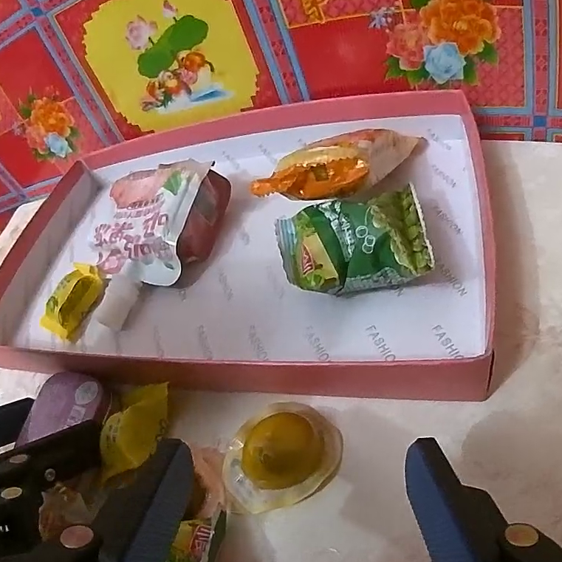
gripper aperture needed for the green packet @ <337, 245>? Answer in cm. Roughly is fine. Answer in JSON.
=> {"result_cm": 4}
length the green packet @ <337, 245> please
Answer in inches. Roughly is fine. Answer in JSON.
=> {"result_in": 2}
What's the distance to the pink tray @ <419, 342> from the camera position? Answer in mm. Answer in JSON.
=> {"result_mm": 171}
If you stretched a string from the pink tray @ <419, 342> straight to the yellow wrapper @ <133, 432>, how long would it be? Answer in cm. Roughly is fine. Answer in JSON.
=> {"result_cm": 12}
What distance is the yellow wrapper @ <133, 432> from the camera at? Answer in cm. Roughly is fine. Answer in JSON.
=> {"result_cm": 16}
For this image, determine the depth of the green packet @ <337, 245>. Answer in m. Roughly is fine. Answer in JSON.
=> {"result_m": 0.18}
